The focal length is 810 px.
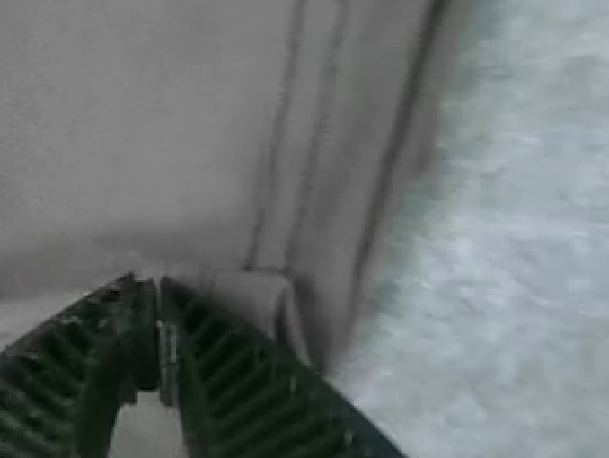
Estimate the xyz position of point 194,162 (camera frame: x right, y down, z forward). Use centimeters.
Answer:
(-2.1, -1.3, 15.6)

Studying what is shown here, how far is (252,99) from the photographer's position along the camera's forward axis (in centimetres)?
15.1

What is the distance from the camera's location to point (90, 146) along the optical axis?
0.15 m

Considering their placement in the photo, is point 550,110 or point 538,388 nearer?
point 550,110

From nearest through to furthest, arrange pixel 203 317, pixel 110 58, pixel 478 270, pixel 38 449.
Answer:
1. pixel 38 449
2. pixel 203 317
3. pixel 110 58
4. pixel 478 270

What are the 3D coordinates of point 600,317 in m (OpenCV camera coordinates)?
(0.060, 0.018, 0.179)

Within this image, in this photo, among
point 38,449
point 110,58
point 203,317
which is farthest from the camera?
point 110,58

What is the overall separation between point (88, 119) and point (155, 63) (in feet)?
0.06

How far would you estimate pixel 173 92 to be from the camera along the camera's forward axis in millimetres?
150

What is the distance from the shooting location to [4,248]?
0.16 meters

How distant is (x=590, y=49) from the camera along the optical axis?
0.500ft

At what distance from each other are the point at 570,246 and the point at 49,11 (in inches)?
4.36

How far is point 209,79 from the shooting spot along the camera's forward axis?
0.15 metres

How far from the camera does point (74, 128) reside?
15.3 cm

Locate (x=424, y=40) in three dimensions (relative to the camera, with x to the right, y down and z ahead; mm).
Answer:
(21, -33, 147)

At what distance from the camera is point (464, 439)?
0.19m

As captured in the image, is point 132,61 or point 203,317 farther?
point 132,61

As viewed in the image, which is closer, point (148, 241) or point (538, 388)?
point (148, 241)

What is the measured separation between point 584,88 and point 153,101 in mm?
79

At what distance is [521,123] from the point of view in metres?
0.16

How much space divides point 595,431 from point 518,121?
0.08 m
